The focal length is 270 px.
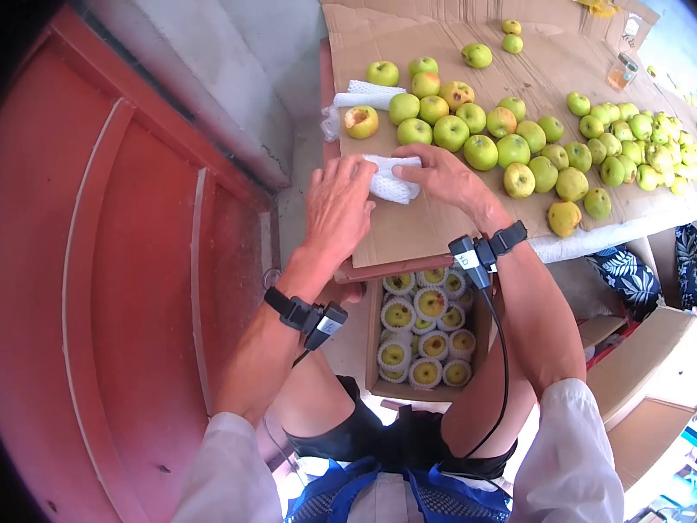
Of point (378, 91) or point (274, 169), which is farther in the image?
point (274, 169)

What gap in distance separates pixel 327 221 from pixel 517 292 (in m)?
0.245

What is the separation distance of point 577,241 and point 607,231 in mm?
96

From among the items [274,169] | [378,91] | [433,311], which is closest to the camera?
[378,91]

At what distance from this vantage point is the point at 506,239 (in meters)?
0.274

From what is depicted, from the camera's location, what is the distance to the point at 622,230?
0.317 m

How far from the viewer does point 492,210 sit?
0.282m

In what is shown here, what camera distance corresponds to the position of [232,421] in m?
0.256

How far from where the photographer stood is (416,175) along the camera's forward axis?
13.67 inches

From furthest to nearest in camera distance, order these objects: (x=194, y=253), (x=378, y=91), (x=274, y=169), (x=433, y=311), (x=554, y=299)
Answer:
(x=274, y=169) > (x=433, y=311) > (x=194, y=253) > (x=378, y=91) > (x=554, y=299)

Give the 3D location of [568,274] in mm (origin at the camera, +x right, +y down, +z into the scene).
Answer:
(730, 38, 667)

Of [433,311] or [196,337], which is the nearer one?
[196,337]

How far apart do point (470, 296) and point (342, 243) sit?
1.694 feet

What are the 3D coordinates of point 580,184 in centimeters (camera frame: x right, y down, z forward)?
(38.6, -13.7, 31.0)

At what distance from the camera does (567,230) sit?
330 millimetres

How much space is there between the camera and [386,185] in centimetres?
37.6

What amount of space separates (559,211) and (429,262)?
0.791 feet

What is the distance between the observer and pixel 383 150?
1.521ft

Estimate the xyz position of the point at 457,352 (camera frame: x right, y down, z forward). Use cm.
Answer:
(26.9, 22.6, 59.8)

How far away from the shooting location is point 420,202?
0.422 m

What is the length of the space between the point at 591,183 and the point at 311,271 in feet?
1.865

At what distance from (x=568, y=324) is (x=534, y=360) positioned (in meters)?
0.060

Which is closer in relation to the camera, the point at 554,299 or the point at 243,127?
the point at 554,299
